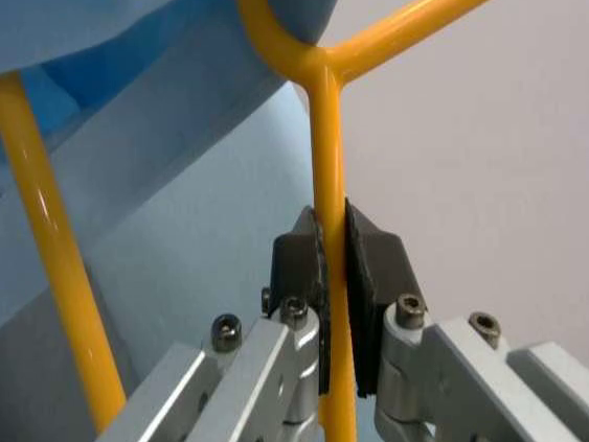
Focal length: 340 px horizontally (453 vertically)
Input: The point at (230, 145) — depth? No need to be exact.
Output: 0.50 meters
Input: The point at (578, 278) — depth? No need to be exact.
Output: 0.54 meters
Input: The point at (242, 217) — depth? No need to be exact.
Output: 0.50 meters
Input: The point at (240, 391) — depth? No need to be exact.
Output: 0.06 meters
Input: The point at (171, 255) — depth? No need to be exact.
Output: 0.51 meters
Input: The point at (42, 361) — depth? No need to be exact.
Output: 0.39 meters
